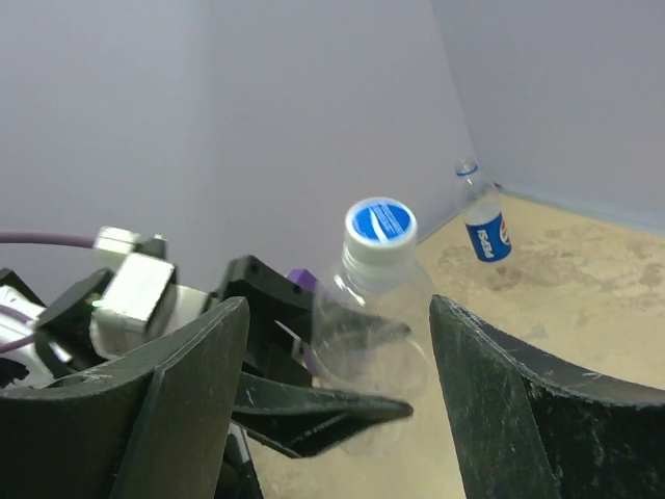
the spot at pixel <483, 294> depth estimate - 69.0 cm.
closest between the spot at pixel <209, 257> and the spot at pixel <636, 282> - The spot at pixel <636, 282>.
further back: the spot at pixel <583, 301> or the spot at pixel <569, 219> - The spot at pixel <569, 219>.
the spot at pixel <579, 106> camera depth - 64.9 cm.
